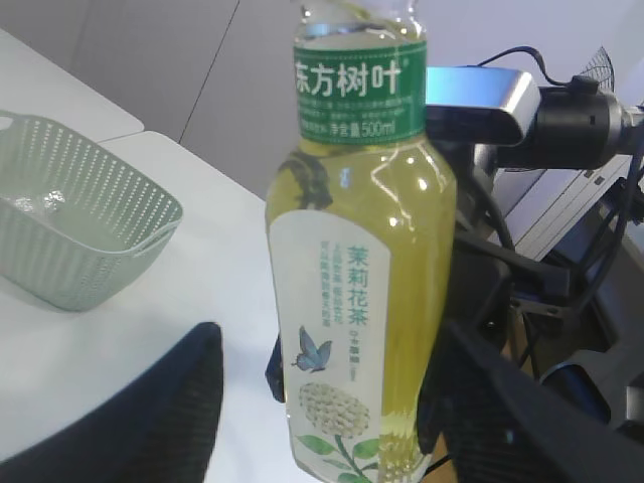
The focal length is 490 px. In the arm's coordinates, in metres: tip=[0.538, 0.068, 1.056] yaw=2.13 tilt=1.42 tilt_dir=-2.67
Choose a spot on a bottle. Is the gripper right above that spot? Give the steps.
Bottle: pixel (352, 302)
Where the gripper would land: below the picture
Offset right in the picture ≈ 0.019 m
Offset up in the picture ≈ 0.049 m
Picture right, in the arm's axes = (cos(yaw), sin(yaw)) = (cos(2.13), sin(2.13)) = (-0.531, 0.848)
Picture up, in the arm's axes = (-sin(yaw), cos(yaw)) = (-0.848, -0.531)
Move = offset right * picture right + offset up * picture up = 0.019 * (-0.531, 0.848) + 0.049 * (-0.848, -0.531) = (-0.052, -0.010) m
Target = tip + move = (0.538, 0.068) + (-0.052, -0.010) = (0.486, 0.058) m
Length of the move = sqrt((-0.052)^2 + (-0.010)^2) = 0.053 m
Lined up (within 0.02 m)? 0.053 >= 0.02, so no
